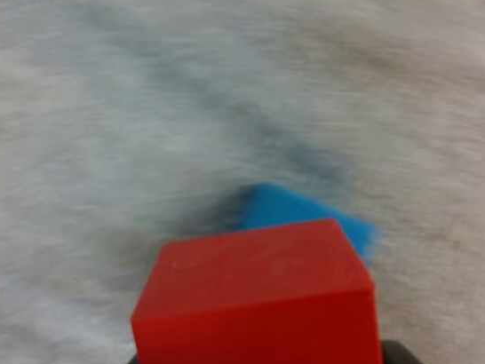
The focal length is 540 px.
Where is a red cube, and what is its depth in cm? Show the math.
Position in the image: (260, 320)
Edge pixels: (137, 346), (375, 315)
Size in the image = √((375 − 137)² + (346 − 315)²) = 240 px
Actual size ≈ 3.7 cm
Depth = focal length × actual size / size in the image = 540 × 3.7 / 240 = 8.3 cm
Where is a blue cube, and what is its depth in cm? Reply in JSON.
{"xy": [299, 213], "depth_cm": 18.0}
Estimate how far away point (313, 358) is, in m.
0.082
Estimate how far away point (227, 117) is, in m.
0.208
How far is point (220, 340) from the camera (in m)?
0.082
